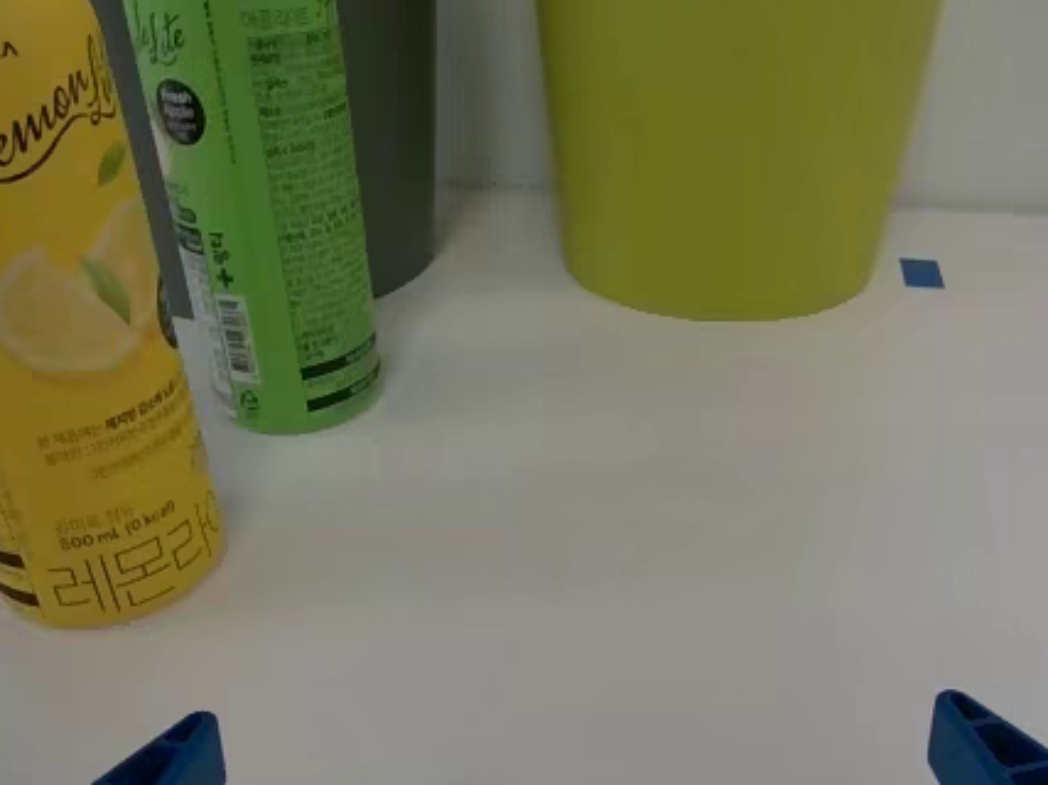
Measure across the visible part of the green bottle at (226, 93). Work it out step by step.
True size ≈ 6.1 cm
Opposite edges: (148, 109), (343, 70)
Size in pixels = √((343 − 148)² + (109 − 70)²) = 199 px
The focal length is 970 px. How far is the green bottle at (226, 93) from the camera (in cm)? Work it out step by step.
Distance = focal length × true size ÷ size in pixels = 970 × 6.1 ÷ 199 = 29.7 cm
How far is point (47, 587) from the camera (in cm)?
25.5
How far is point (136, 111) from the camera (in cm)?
38.3
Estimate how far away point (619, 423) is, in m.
0.360
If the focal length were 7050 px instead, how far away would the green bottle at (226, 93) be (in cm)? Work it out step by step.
Distance = focal length × true size ÷ size in pixels = 7050 × 6.1 ÷ 199 = 216.1 cm
